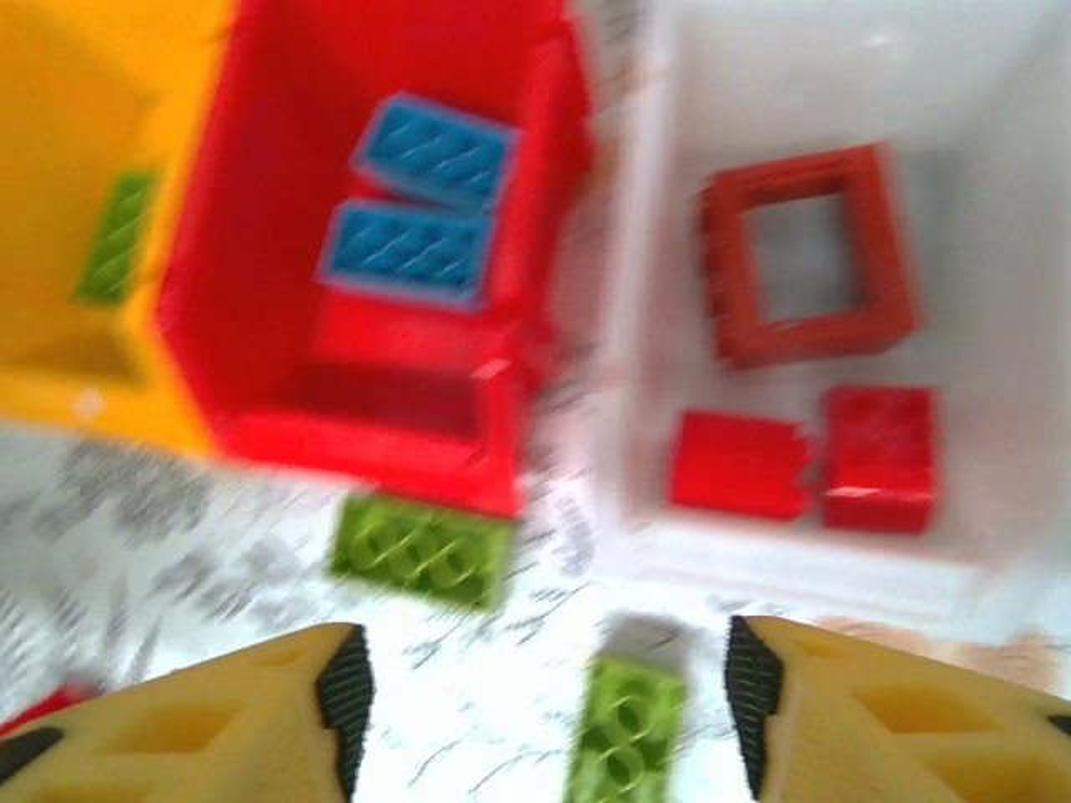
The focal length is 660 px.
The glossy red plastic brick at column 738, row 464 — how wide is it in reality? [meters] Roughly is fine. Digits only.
0.04
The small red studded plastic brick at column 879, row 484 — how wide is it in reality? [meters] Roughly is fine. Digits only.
0.03
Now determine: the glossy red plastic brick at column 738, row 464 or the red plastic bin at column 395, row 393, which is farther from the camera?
red plastic bin
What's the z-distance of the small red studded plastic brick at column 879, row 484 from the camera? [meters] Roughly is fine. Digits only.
0.20
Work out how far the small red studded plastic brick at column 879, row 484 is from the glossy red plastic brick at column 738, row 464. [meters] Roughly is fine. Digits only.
0.05
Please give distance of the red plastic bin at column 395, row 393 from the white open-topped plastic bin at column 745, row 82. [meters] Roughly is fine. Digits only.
0.17
